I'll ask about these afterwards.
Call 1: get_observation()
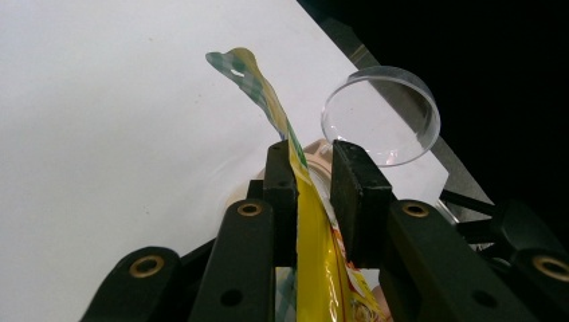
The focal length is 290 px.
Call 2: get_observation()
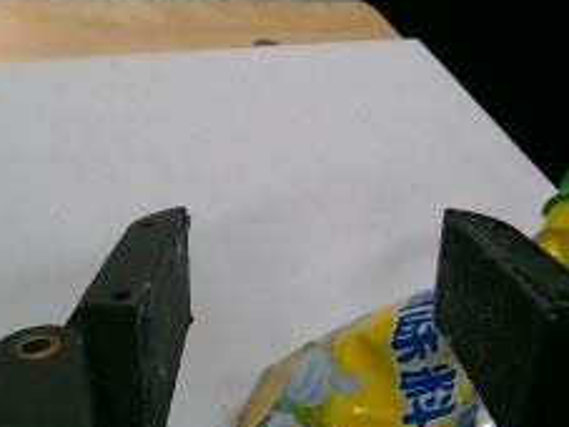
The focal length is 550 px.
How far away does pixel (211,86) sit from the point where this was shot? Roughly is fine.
43 cm
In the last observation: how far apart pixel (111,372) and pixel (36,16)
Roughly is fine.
42 cm
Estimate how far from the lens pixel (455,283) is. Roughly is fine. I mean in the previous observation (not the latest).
5 cm
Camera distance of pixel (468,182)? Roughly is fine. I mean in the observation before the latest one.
148 cm
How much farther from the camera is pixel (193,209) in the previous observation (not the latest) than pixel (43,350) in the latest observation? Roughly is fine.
20 cm
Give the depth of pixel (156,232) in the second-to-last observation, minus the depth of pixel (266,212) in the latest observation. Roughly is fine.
-12 cm
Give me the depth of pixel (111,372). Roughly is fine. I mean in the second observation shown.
7 cm
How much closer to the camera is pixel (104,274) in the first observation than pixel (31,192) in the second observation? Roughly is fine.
7 cm
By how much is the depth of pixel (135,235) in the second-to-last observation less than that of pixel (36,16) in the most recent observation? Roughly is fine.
17 cm
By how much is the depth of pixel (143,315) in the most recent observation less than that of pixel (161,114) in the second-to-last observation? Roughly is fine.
21 cm
